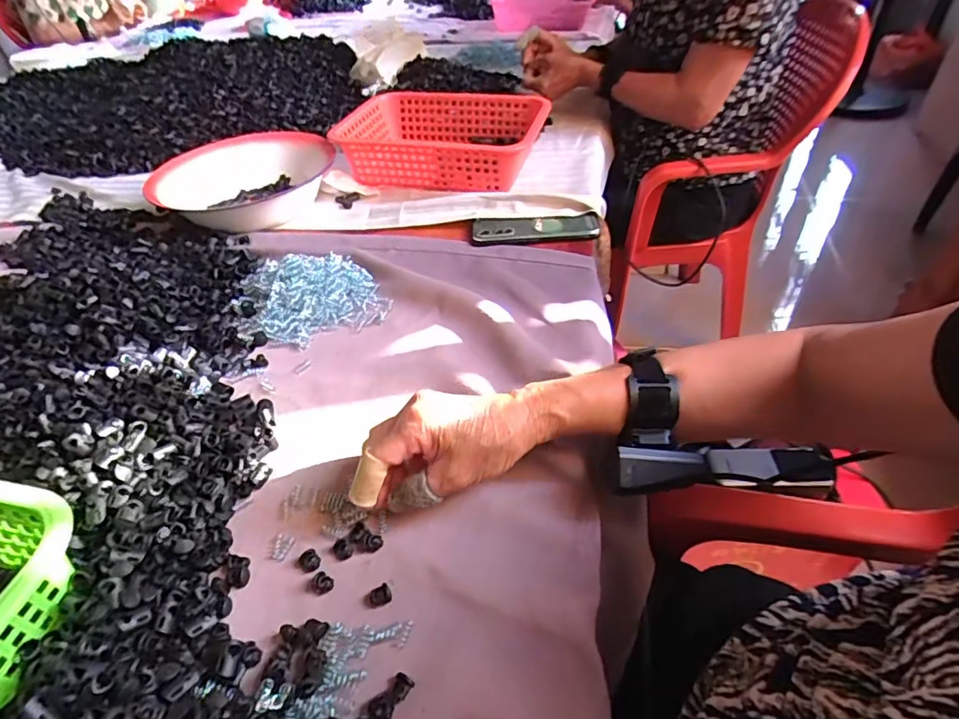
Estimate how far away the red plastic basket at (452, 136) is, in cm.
82.7
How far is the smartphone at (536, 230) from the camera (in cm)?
68.0
